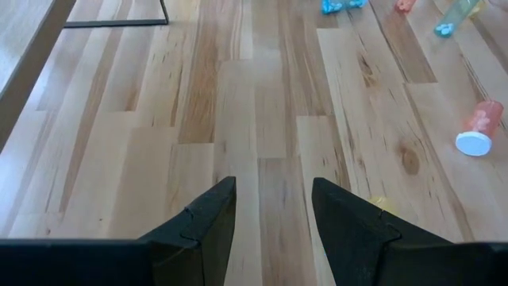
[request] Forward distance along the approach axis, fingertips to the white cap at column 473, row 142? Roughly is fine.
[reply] 138 mm.
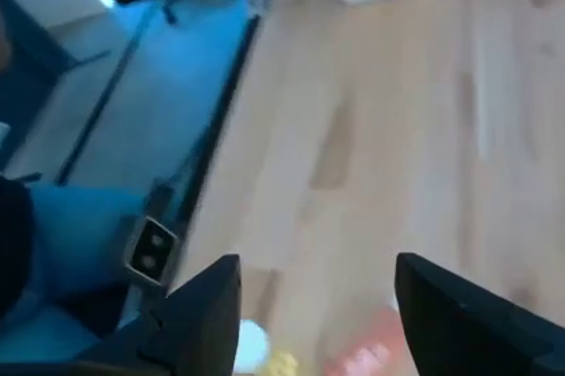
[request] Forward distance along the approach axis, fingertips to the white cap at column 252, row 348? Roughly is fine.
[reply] 94 mm.
